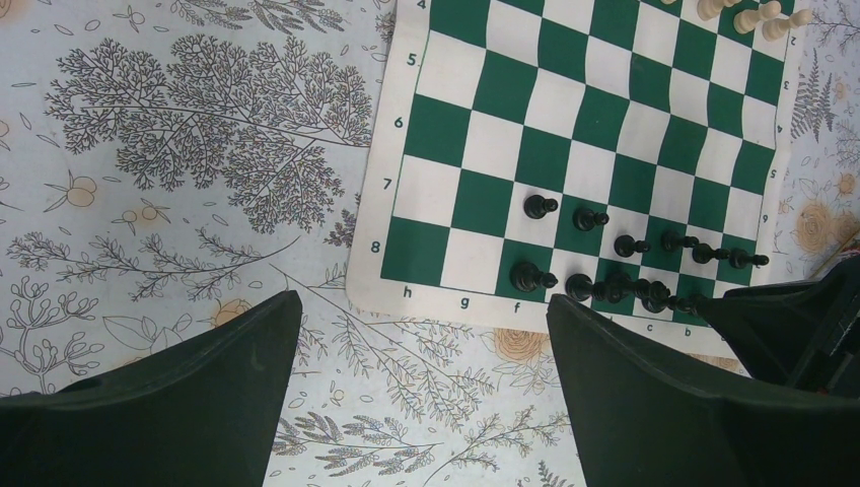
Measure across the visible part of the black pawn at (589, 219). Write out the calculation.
True size ≈ 2.3 cm
Edge pixels: (573, 219), (608, 219)
Apparent size = 608 - 573 = 35 px
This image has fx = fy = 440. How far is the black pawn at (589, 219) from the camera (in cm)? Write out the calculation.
Depth = focal length · true size / apparent size = 440 · 2.3 / 35 = 28.9 cm
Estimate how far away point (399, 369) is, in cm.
26.2
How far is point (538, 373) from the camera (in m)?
0.291
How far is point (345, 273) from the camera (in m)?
0.251
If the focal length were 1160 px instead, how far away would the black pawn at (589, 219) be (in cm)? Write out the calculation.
Depth = focal length · true size / apparent size = 1160 · 2.3 / 35 = 76.2 cm
